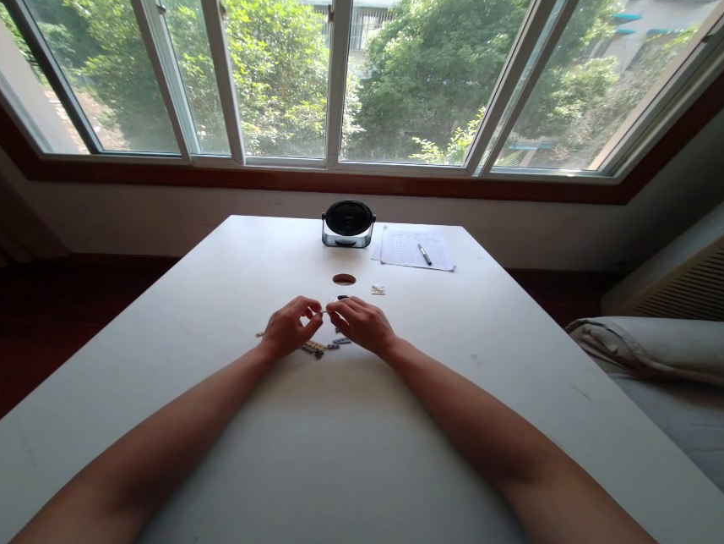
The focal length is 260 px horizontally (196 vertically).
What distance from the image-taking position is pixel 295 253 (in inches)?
31.23

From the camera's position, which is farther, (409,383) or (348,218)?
(348,218)

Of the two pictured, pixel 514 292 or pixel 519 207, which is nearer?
pixel 514 292

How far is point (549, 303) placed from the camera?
263.5cm

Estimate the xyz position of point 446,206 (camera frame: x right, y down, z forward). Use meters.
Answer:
(0.562, -0.593, 1.833)

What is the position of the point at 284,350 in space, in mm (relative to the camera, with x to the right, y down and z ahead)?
(-125, 166, 420)

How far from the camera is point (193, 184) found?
4.444 feet

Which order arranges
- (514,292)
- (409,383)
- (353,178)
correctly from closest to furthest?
(409,383), (514,292), (353,178)

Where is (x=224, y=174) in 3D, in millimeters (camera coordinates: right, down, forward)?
(-734, -688, 1283)

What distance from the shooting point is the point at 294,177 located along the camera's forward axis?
1.34 m

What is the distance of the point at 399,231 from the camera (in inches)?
38.09

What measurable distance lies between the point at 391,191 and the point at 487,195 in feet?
2.07

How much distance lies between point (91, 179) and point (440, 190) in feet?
6.70

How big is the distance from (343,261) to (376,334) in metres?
0.38

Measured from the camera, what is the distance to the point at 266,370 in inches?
15.81

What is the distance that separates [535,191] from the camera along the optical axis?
1.70 metres

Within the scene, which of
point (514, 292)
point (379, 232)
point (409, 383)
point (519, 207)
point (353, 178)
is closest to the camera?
point (409, 383)

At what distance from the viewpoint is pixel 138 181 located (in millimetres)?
1306

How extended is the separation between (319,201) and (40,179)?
1.69 m

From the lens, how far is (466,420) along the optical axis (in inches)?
14.26

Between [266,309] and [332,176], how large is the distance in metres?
1.11

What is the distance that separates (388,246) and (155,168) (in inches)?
53.57

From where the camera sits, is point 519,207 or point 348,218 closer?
point 348,218
